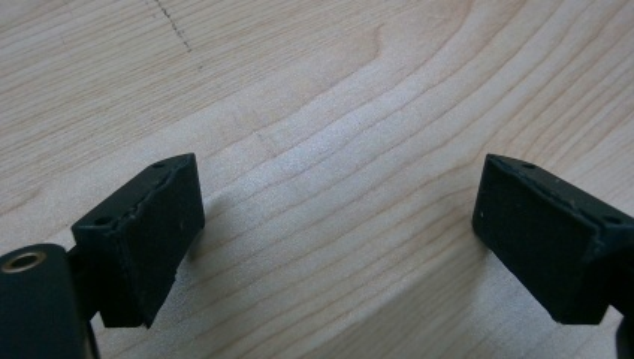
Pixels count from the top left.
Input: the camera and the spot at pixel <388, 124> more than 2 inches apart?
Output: Yes.
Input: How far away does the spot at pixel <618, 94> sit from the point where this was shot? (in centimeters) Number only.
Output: 12.2
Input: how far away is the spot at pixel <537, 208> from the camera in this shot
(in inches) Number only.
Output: 2.7
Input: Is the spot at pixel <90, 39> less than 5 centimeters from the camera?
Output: No.
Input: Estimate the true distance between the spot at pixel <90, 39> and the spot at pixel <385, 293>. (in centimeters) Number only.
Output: 14.5
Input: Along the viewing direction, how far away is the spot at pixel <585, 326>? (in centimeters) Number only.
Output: 8.9
